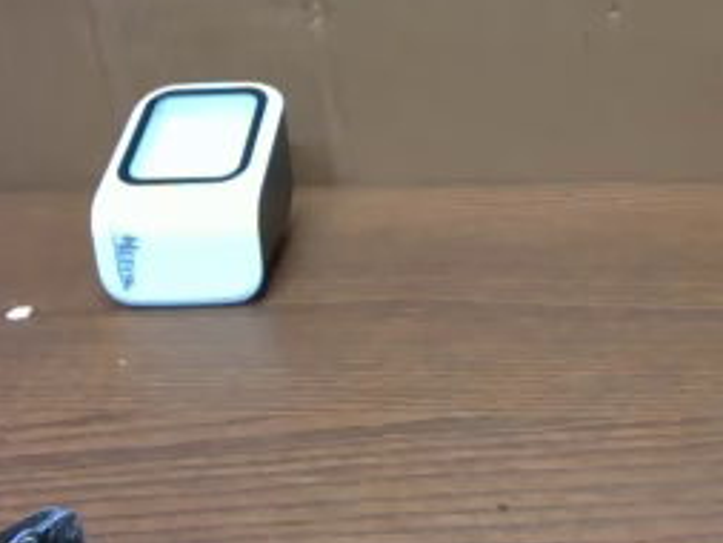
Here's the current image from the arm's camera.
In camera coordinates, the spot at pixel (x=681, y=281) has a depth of 491 millimeters.
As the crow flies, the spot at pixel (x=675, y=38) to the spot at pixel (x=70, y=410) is 406 millimeters.
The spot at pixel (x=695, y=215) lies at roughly 555 millimeters from the camera.
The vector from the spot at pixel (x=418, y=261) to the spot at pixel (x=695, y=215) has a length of 176 millimeters.
